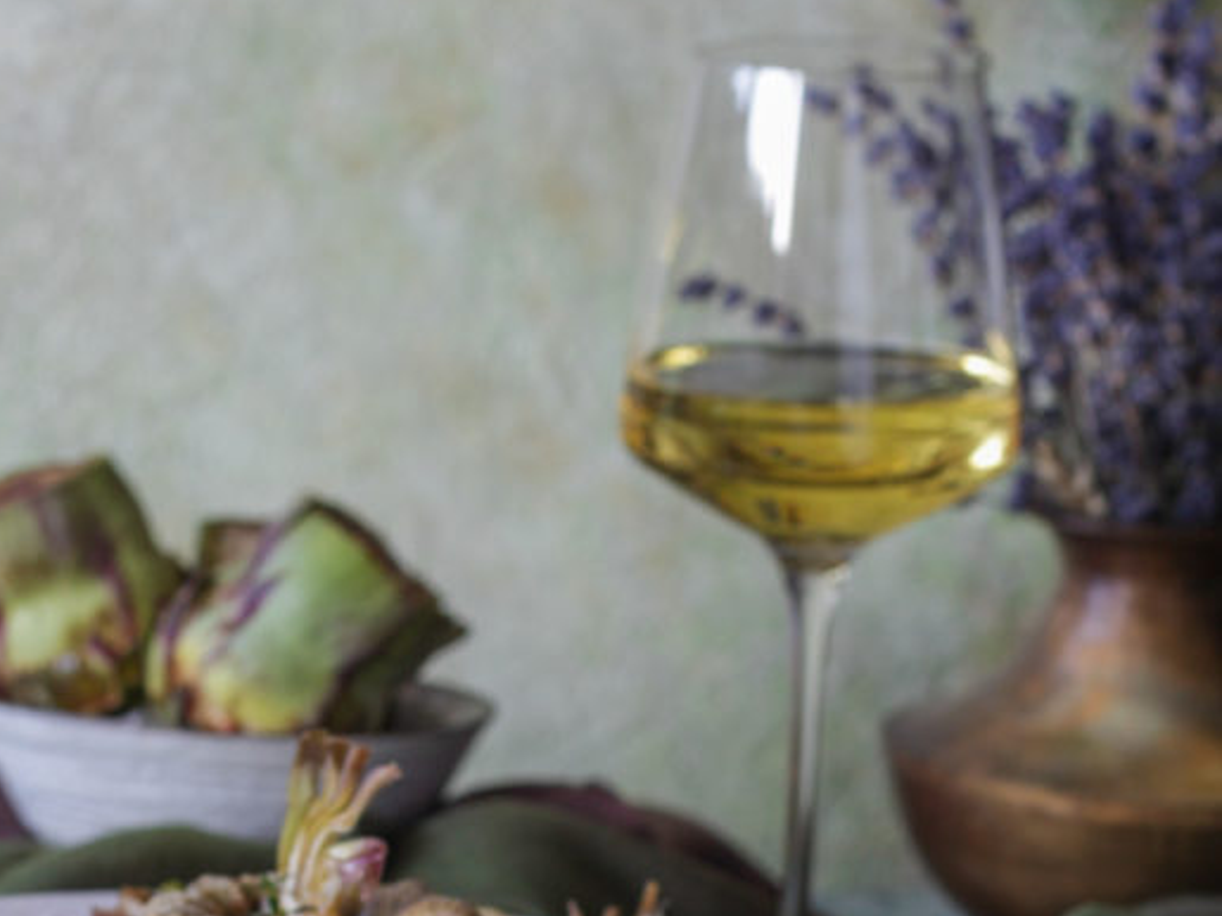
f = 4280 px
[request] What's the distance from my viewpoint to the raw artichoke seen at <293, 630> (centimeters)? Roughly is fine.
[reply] 108cm
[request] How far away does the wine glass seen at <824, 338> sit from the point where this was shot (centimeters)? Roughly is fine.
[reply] 97cm
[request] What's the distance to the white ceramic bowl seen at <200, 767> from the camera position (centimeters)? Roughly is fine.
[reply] 106cm
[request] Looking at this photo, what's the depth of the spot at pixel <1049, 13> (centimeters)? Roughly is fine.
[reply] 142cm
